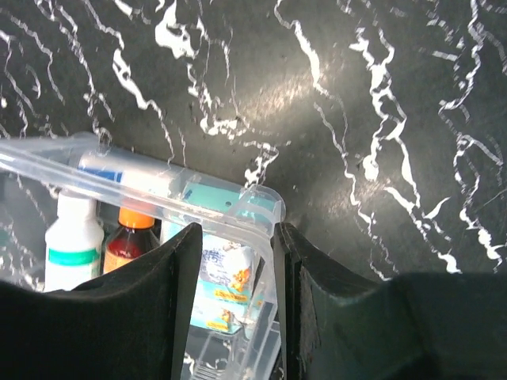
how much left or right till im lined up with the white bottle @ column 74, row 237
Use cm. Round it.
My estimate is 14 centimetres to the left.

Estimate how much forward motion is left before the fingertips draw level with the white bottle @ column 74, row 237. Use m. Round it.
0.06 metres forward.

